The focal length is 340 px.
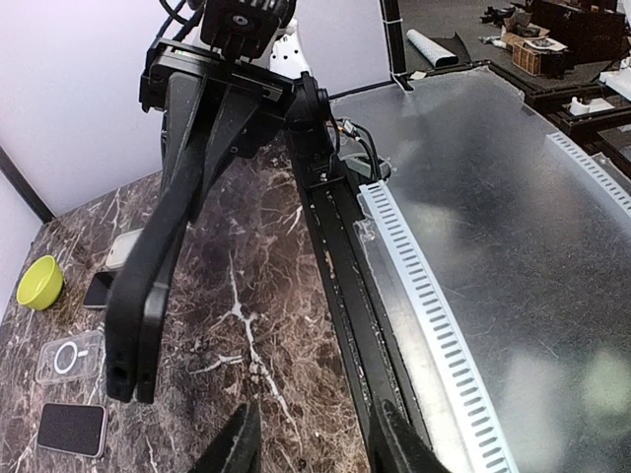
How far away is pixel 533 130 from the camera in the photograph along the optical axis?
0.502 m

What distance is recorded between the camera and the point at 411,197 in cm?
46.3

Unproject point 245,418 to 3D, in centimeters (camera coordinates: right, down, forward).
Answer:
(-1.6, 4.7, 7.8)

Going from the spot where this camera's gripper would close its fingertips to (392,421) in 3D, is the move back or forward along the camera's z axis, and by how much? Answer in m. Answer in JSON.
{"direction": "back", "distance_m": 0.017}

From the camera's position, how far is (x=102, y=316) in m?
0.454

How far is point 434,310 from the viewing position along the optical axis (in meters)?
0.345

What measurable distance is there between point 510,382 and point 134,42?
82.7cm

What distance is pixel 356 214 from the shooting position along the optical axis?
1.541 ft

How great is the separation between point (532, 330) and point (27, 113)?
1047 millimetres

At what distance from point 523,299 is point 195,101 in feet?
1.204

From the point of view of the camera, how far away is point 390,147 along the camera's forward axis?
0.552 m

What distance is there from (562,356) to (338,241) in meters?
0.309

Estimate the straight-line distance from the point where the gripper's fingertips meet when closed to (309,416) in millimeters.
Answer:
245

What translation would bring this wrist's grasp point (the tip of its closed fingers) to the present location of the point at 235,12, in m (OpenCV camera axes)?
(-0.034, -0.153, 0.031)

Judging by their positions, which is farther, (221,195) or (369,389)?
(221,195)

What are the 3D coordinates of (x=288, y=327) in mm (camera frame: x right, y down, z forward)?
(-22, 103, 378)

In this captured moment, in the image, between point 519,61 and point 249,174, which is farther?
point 519,61

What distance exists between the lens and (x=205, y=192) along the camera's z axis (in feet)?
0.567

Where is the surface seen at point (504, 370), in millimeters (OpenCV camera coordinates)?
(195, 131, 279)

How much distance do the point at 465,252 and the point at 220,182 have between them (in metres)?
0.435

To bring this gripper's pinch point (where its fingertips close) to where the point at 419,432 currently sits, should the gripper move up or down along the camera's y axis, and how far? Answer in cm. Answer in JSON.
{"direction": "down", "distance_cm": 12.6}

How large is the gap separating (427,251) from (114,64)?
2.306ft

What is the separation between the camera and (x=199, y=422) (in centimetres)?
32.0

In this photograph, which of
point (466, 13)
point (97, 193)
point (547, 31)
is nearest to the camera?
point (97, 193)

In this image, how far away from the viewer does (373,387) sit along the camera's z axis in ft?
1.013

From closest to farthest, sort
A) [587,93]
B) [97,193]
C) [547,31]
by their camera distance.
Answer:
[587,93] < [97,193] < [547,31]

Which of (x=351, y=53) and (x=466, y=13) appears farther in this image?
(x=466, y=13)
